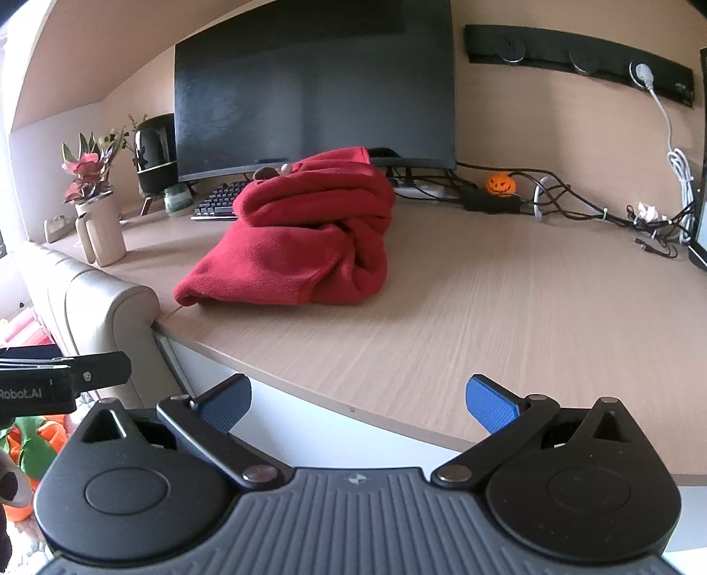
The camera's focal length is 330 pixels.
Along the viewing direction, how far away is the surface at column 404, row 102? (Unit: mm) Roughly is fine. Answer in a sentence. The range from the camera to the surface at column 404, row 102 is 557 mm.
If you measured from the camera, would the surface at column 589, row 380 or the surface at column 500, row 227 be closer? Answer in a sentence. Comparing the surface at column 589, row 380 with the surface at column 500, row 227, the nearer to the camera is the surface at column 589, row 380.
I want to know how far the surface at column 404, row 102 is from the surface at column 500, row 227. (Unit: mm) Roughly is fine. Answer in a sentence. distance from the surface at column 404, row 102 to the surface at column 500, row 227 is roughly 306 mm
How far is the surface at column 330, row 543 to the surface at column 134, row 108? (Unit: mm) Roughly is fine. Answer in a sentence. The surface at column 134, row 108 lies at a distance from the surface at column 330, row 543 of about 1692 mm.
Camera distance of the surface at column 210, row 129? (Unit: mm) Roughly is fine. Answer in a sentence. The estimated depth of the surface at column 210, row 129 from the camera is 756 mm.
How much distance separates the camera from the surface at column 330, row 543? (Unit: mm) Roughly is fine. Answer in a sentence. The surface at column 330, row 543 appears at a camera distance of 41 mm.
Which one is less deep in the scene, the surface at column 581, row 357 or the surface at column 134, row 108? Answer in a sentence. The nearer to the camera, of the surface at column 581, row 357 and the surface at column 134, row 108, is the surface at column 581, row 357.
